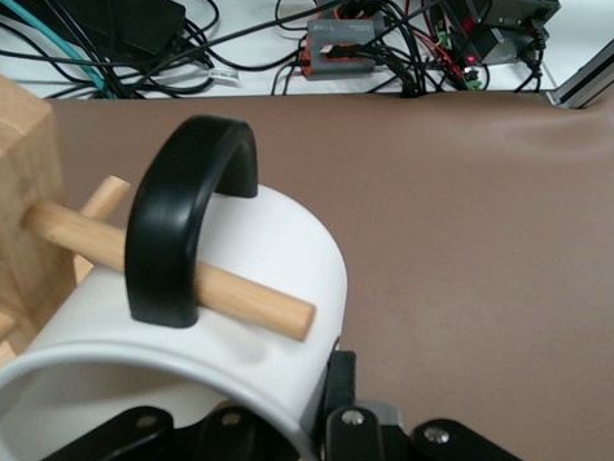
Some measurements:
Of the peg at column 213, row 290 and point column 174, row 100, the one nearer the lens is the peg at column 213, row 290.
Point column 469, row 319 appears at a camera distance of 53.6 cm.
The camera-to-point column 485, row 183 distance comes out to 62.6 cm.
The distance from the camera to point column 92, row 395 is 17.4 cm.
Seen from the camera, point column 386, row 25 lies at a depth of 64.2 cm.
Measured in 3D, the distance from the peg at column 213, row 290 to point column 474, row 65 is 68.0 cm.
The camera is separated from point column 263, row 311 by 13.6 cm.
